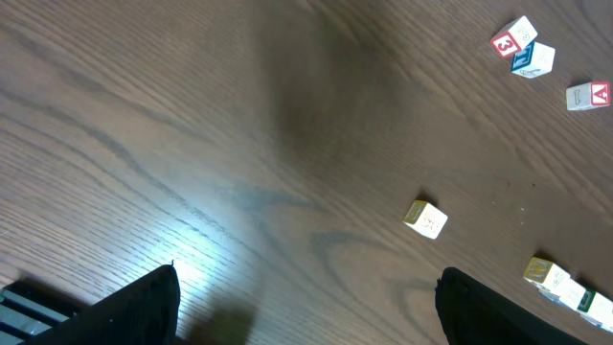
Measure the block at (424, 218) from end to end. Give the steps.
Real size ≈ 3.7 cm
Opposite edges: (410, 209), (440, 228)
Apparent size = √((440 - 410)² + (228 - 209)²) = 36 px
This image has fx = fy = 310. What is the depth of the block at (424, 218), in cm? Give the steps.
Depth = focal length × real size / apparent size = 310 × 3.7 / 36 = 31.9 cm
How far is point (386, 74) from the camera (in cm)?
36.3
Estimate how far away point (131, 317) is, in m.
0.071
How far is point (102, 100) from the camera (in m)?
0.307
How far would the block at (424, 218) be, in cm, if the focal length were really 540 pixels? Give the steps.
Depth = focal length × real size / apparent size = 540 × 3.7 / 36 = 55.5 cm
